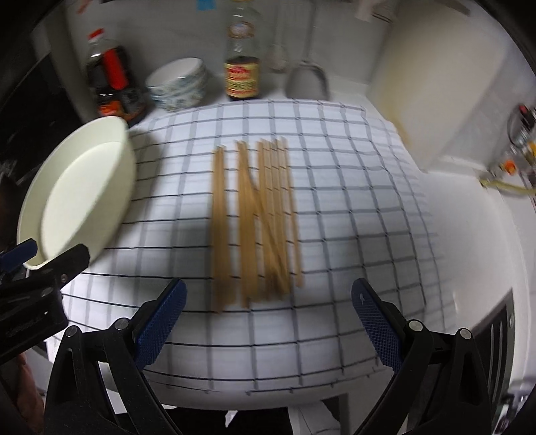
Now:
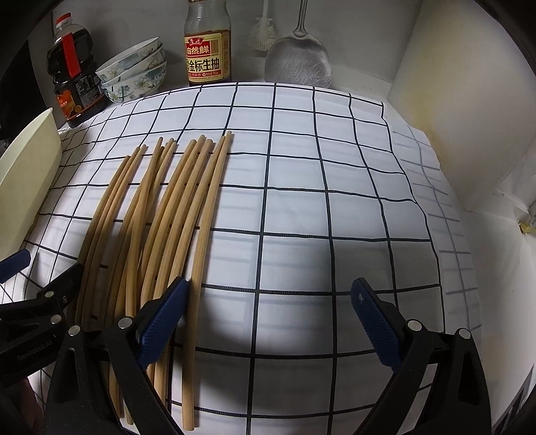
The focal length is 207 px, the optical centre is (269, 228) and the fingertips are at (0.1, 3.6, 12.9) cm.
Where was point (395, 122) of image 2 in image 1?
[372, 119]
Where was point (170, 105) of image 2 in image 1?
[225, 116]
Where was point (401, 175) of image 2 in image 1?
[379, 156]
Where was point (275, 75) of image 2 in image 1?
[293, 92]
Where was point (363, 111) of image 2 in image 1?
[352, 115]
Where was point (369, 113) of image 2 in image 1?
[356, 115]
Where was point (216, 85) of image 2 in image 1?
[256, 101]
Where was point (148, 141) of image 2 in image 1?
[222, 141]
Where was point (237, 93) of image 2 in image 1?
[274, 108]
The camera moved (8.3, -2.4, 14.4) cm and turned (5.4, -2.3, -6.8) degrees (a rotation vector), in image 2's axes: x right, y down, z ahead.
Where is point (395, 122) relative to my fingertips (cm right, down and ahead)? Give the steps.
Same point in image 1: (372, 119)
Lens distortion: too large to triangulate
Depth by eye ≈ 20.8 cm
Right of the camera ≈ 16.6 cm
Down from the camera ≈ -13.9 cm
From the fingertips = (right, down, depth) − fingertips = (16.6, -13.9, 20.8) − (0.1, 3.6, 12.9) = (16.5, -17.5, 7.9) cm
If I closed now, would that point be between the fingertips? no
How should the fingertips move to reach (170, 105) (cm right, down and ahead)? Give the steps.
Same point in image 1: (225, 116)
Lens distortion: too large to triangulate
Depth by eye ≈ 20.2 cm
Right of the camera ≈ -12.3 cm
Down from the camera ≈ -15.2 cm
From the fingertips = (right, down, depth) − fingertips = (-12.3, -15.2, 20.2) − (0.1, 3.6, 12.9) = (-12.4, -18.8, 7.3) cm
If I closed now, would that point be between the fingertips? no
